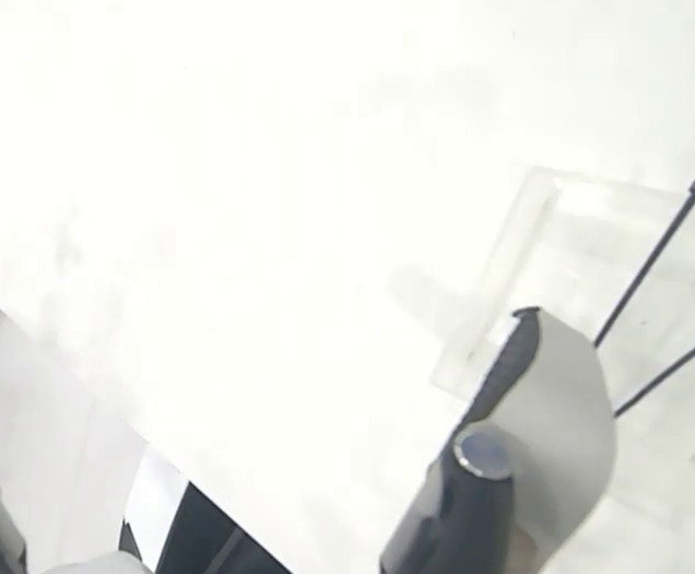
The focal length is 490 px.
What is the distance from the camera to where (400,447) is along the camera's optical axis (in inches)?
10.67

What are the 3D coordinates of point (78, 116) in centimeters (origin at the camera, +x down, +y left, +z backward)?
(-14.8, 23.4, -38.8)

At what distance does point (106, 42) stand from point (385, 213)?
10.98 inches

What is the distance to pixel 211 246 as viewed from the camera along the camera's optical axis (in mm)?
334

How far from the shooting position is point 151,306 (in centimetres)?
36.7

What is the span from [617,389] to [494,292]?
6.2 cm

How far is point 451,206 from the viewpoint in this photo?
0.255m

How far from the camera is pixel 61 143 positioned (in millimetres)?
402

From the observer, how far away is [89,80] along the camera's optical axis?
378mm

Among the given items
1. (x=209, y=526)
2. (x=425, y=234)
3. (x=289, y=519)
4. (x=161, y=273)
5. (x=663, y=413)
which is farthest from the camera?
(x=209, y=526)

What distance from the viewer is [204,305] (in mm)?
340

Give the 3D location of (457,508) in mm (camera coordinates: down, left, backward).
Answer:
(34, -16, -77)

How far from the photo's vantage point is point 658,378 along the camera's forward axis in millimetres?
217

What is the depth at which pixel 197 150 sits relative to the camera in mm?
333

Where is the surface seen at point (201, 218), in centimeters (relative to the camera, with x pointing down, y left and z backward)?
(-4.8, 10.5, -33.5)

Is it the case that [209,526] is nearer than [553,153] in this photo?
No

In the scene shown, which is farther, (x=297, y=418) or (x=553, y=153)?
(x=297, y=418)

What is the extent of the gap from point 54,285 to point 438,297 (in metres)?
0.370

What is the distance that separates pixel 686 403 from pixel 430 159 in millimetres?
146

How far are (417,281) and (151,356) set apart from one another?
0.228m

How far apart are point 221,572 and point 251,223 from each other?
0.669 m

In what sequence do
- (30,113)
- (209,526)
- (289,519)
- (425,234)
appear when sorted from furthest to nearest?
(209,526)
(30,113)
(289,519)
(425,234)
